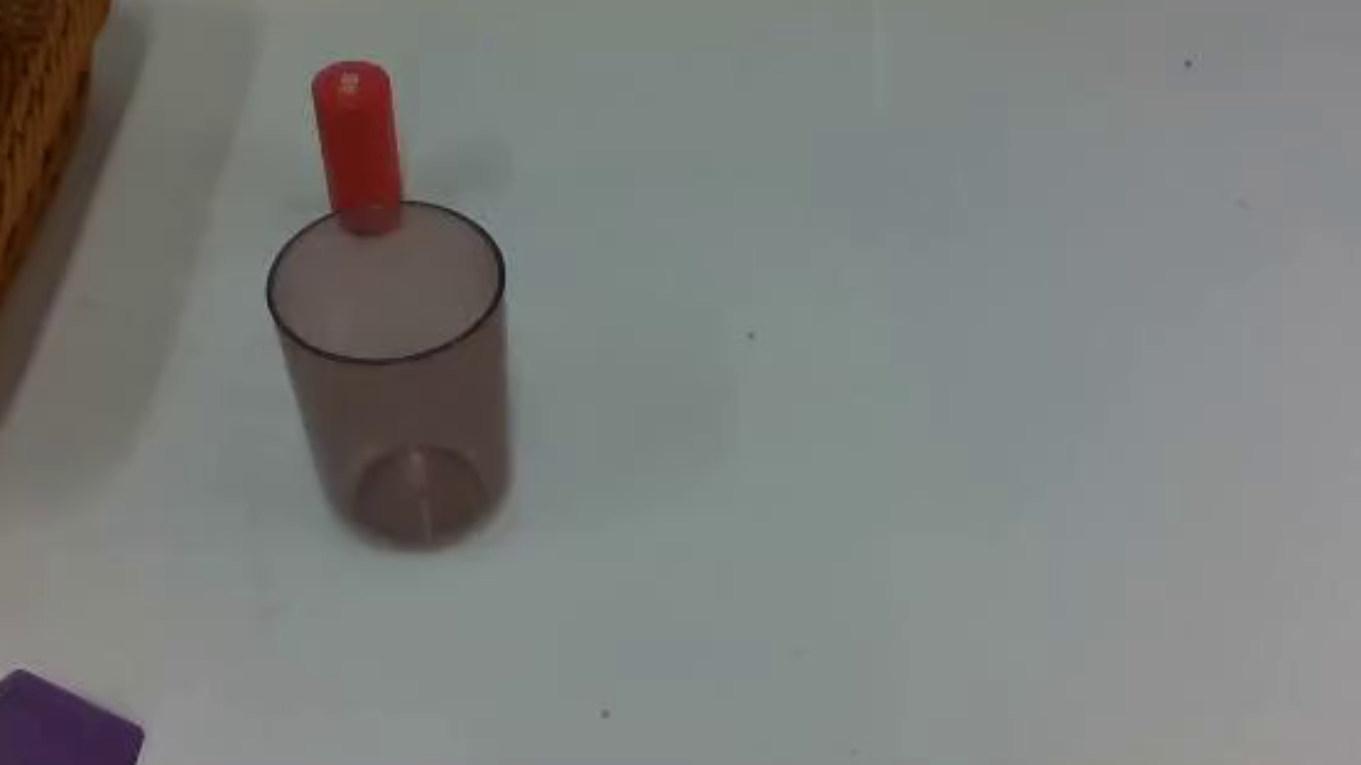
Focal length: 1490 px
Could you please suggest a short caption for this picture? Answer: A see-through cup on a pale surface
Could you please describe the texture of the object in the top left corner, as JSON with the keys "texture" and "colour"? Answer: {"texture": "woven", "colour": "brown"}
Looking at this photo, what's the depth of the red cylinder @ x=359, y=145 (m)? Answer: 0.558
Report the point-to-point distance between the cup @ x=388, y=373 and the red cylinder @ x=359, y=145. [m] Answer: 0.173
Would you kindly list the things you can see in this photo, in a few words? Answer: Translucent cup, red cylinder, woven basket, purple object
